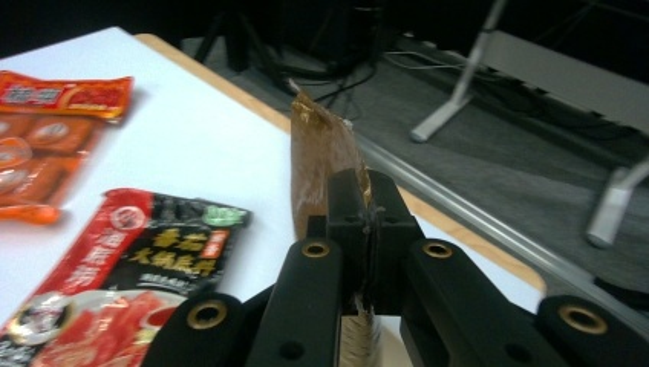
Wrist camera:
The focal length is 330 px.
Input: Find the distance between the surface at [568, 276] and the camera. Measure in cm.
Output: Somewhere near 110.4 centimeters.
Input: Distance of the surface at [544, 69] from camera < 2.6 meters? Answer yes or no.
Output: yes
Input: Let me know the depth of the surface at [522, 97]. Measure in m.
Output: Approximately 1.796 meters.
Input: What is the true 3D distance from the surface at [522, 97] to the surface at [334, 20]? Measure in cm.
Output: ~110.9 centimeters
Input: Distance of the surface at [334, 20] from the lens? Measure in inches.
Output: The surface at [334, 20] sits about 58.5 inches away.
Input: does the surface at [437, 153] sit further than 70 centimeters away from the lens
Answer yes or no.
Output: yes
